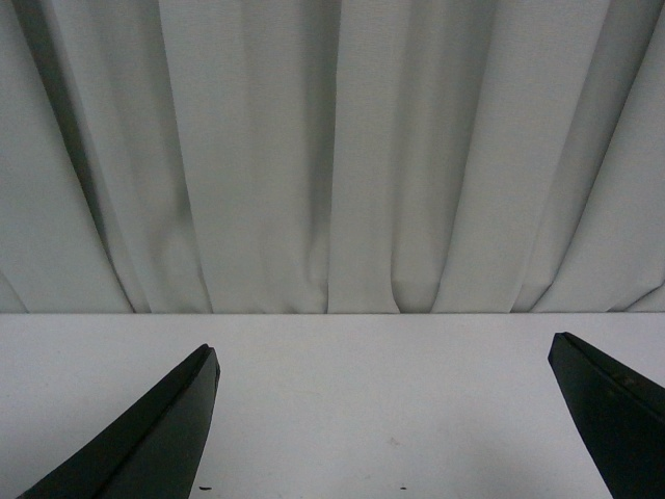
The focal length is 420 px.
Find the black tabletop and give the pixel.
no black tabletop in view
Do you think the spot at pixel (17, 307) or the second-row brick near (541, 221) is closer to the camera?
not in view
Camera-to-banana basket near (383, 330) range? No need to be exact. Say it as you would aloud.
no banana basket in view
